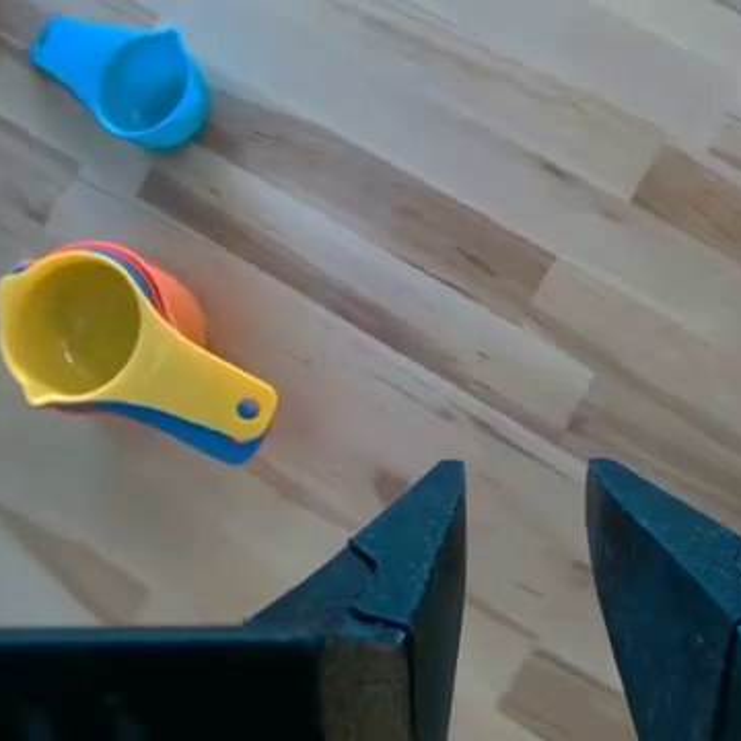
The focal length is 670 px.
- So in this frame, is the yellow cup off to the left or the right of the gripper?
- Left
- If the gripper moves 4 inches forward, will its fingertips overshoot the yellow cup? Yes or no?
- No
